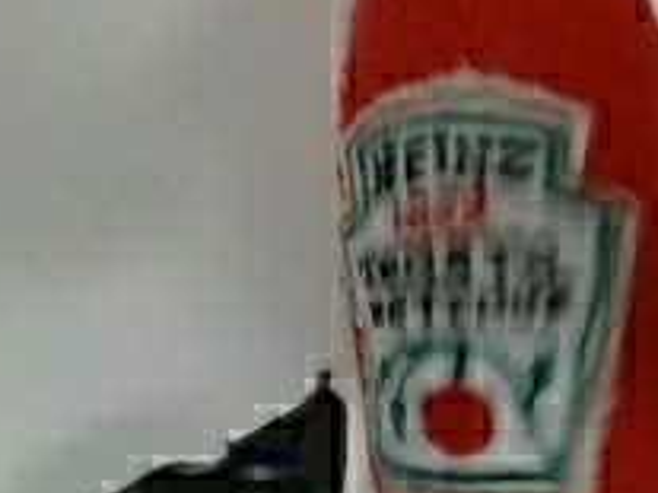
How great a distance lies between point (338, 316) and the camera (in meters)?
0.23

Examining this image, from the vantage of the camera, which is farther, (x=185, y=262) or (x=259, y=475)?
(x=185, y=262)

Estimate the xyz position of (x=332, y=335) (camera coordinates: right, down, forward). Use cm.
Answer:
(0.1, 2.1, 22.5)

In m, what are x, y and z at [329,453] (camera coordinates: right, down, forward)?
(0.000, 0.028, 0.132)

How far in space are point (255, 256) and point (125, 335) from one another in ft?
0.11

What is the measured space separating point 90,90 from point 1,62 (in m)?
0.02

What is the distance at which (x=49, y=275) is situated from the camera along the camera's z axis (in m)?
0.23

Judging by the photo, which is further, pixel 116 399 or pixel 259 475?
pixel 116 399

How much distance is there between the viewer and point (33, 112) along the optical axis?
23.3 centimetres

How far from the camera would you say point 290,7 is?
22.8cm

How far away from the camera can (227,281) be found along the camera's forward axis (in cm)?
22.7

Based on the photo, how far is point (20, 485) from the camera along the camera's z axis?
0.22 m

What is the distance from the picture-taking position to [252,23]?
0.23 metres

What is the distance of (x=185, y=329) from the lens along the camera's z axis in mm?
226

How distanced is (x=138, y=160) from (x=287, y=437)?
4.48 inches

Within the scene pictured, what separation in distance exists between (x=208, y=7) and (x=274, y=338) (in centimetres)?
7.8

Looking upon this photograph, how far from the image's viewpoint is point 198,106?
0.755 feet

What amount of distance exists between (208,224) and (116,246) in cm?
2.2

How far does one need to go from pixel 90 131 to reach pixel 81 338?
0.158 feet

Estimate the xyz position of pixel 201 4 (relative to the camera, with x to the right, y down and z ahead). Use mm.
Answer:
(-29, -56, 230)
